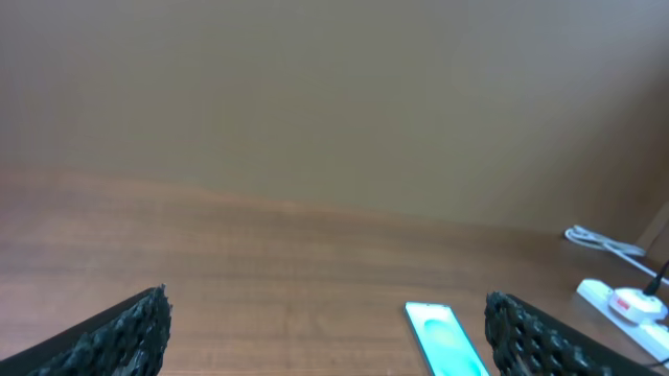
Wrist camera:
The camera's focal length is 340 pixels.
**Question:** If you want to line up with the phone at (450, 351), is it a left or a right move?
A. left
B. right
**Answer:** B.

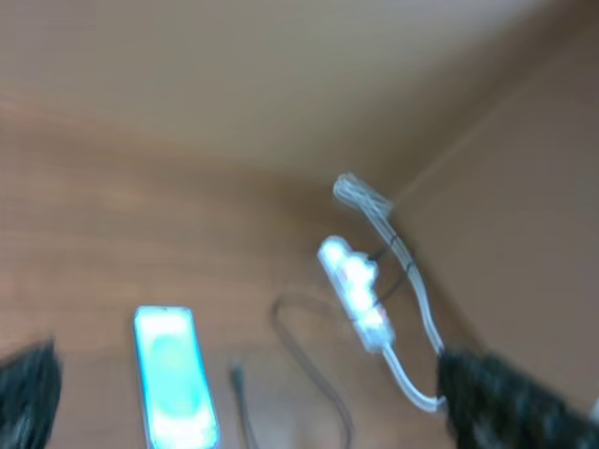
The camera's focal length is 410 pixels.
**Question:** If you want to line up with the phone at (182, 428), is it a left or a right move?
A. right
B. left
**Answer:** B.

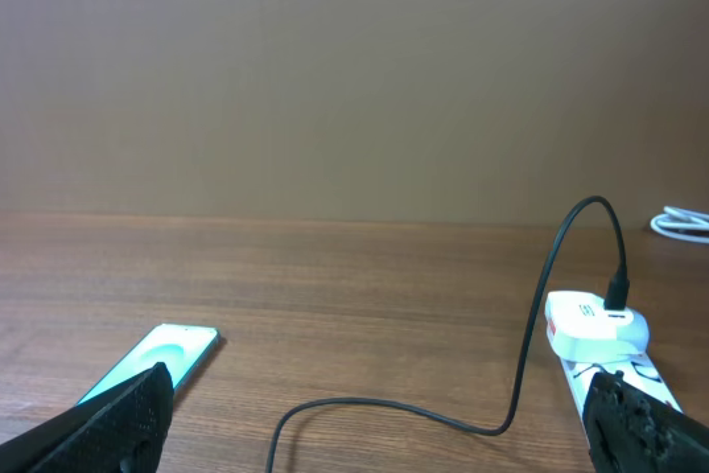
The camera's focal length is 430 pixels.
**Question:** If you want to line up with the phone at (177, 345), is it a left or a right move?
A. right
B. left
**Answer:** B.

